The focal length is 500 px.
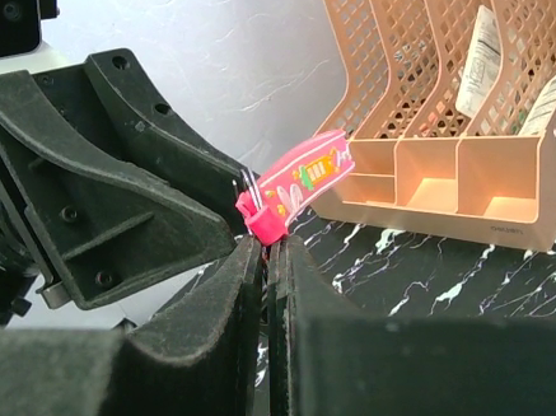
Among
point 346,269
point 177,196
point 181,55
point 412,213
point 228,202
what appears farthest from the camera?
point 181,55

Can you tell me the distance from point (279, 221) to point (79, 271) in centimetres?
10.0

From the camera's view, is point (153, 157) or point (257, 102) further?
point (257, 102)

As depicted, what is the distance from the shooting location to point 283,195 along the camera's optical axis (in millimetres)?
153

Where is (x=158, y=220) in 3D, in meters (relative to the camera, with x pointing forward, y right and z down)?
(0.181, -0.043, 0.004)

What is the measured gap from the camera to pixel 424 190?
1.866ft

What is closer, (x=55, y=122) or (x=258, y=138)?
(x=55, y=122)

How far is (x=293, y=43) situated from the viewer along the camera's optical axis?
0.769 meters

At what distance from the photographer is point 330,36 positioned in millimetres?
784

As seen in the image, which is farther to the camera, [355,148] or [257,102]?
[257,102]

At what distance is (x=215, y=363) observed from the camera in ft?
0.203

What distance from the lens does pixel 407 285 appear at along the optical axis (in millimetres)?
524

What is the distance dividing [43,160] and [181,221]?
0.069m

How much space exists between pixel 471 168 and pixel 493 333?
0.497 metres

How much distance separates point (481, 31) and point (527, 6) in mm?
68

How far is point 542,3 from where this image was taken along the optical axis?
22.07 inches

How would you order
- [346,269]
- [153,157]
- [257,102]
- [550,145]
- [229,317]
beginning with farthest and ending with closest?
[257,102] → [346,269] → [550,145] → [153,157] → [229,317]

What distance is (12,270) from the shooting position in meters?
0.301

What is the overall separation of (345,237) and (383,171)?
10.0 centimetres

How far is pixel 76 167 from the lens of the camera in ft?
0.603

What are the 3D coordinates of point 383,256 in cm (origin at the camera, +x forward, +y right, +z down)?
(57.5, 12.2, 5.5)

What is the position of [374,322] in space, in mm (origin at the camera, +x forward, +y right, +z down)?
(35, 7, 8)

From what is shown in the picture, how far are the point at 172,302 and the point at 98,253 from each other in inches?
24.69
